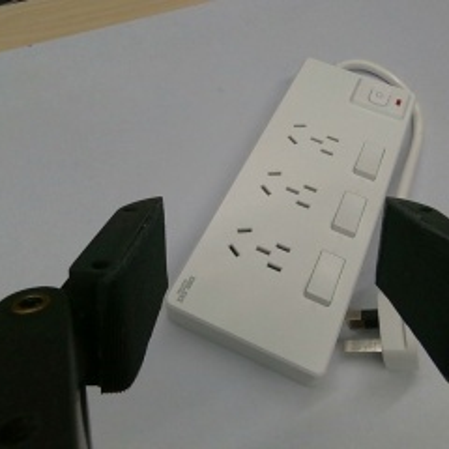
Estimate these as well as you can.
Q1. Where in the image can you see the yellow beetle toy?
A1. I can't spot any yellow beetle toy.

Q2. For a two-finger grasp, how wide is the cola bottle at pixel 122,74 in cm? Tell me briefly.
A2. I can't answer that: there isn't a cola bottle in the photo.

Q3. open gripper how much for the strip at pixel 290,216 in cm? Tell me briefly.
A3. Somewhere near 8.5cm.

